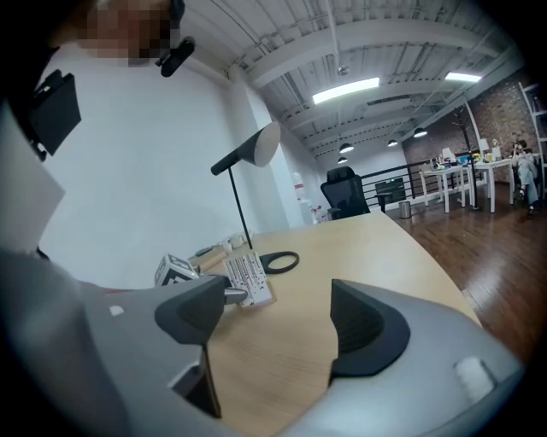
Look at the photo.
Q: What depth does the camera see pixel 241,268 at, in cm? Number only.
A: 30.0
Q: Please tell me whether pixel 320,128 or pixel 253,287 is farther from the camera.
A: pixel 320,128
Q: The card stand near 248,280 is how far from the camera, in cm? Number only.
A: 29.6
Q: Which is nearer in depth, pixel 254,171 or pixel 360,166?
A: pixel 254,171
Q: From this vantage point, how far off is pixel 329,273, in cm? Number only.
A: 32.8
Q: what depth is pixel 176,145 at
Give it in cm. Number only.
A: 67.0
